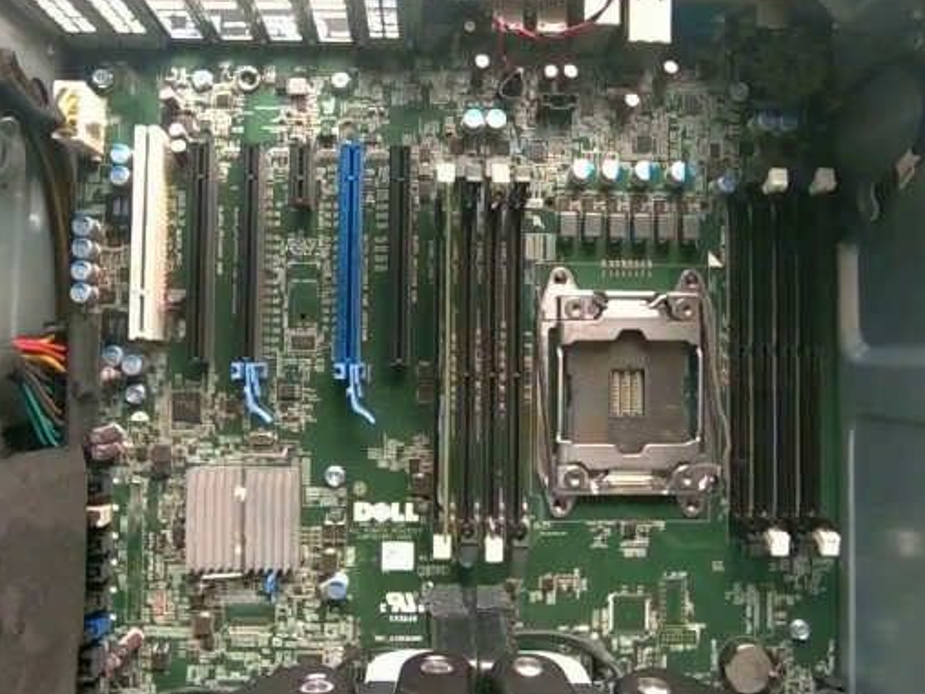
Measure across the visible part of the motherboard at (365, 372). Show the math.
Actual size ≈ 30.6 cm
Edge pixels: (102, 378), (831, 362)
Size in pixels = √((831 - 102)² + (378 - 362)²) = 729 px
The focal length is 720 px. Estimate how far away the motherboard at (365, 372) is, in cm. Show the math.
Depth = focal length · actual size / size in pixels = 720 · 30.6 / 729 = 30.2 cm
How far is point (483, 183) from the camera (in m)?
0.301
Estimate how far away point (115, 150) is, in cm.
29.5
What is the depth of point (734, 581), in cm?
30.3
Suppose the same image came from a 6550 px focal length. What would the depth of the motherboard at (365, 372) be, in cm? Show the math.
Depth = focal length · actual size / size in pixels = 6550 · 30.6 / 729 = 274.9 cm
